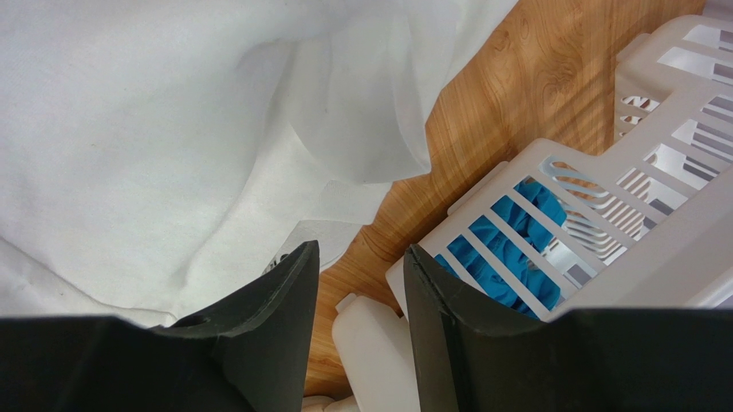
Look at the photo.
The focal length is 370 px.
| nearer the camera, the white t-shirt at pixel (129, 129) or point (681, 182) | white t-shirt at pixel (129, 129) |
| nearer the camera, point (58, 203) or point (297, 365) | point (297, 365) |
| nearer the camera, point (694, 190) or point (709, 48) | point (694, 190) |
